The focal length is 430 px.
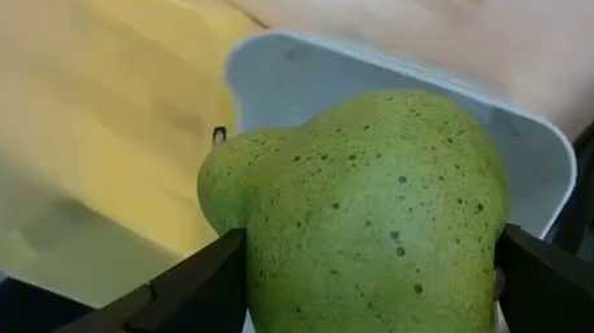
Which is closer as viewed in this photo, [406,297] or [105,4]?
[406,297]

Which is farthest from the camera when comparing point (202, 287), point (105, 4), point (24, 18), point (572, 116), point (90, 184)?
point (90, 184)

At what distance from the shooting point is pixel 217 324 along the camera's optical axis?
0.080 meters

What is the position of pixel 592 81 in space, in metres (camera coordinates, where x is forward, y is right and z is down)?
(0.202, 0.149, -0.043)

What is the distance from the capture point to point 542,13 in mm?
198

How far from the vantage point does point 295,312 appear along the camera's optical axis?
0.286 ft

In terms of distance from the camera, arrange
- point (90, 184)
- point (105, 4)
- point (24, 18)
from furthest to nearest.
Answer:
point (90, 184)
point (24, 18)
point (105, 4)

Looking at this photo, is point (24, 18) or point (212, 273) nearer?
point (212, 273)

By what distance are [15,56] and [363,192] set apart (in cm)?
29.4

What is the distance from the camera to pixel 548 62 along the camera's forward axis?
0.205 m

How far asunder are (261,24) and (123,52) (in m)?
0.090

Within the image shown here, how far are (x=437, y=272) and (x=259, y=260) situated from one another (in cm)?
3.8

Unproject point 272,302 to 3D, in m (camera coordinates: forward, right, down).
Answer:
(0.091, -0.005, 0.029)

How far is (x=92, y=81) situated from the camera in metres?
0.284

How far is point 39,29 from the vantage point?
28.0 centimetres

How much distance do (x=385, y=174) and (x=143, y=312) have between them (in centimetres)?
5.1

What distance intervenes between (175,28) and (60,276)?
0.540 feet

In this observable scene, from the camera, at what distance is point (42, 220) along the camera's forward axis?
31.0 cm

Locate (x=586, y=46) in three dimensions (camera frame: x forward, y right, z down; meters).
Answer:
(0.197, 0.142, -0.059)

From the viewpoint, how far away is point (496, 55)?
0.692 ft

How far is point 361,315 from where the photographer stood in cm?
8.3

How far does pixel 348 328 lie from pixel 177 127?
220 millimetres

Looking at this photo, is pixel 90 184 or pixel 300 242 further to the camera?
pixel 90 184
